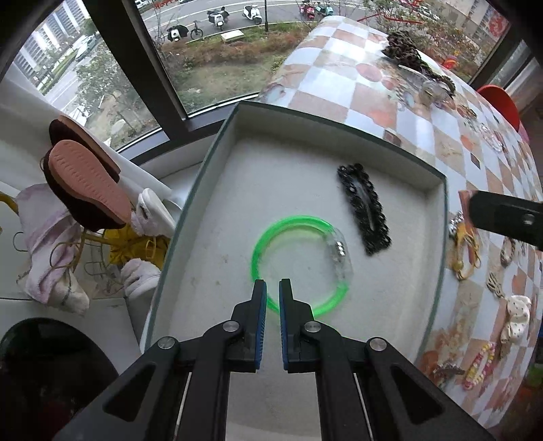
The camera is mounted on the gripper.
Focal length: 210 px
Input: Estimate the extra distance from the camera to the surface at (429, 102) compared with the surface at (400, 271).
[A] 10 cm
[B] 5 cm
Output: B
Input: What distance separates the surface at (136, 250) from the camera?
[A] 36 cm
[B] 64 cm
[C] 111 cm
Output: B
Input: Say which is nearer to the lens: the surface at (422, 225) or the surface at (422, 342).
[A] the surface at (422, 342)
[B] the surface at (422, 225)
Output: A
Input: Estimate the camera's range to the surface at (406, 122).
[A] 11 cm
[B] 20 cm
[C] 6 cm
Output: B
Input: What distance separates the surface at (318, 271) from the camera?
[A] 4 cm
[B] 2 cm
[C] 8 cm
[D] 16 cm
Output: D
Input: Find the real distance, not the image one, between the surface at (422, 342) and the surface at (136, 250).
[A] 80 cm
[B] 122 cm
[C] 185 cm
[D] 53 cm
Output: A
Input: What distance is there between the surface at (422, 225) and the surface at (318, 271)?
[A] 12 cm
[B] 8 cm
Output: A
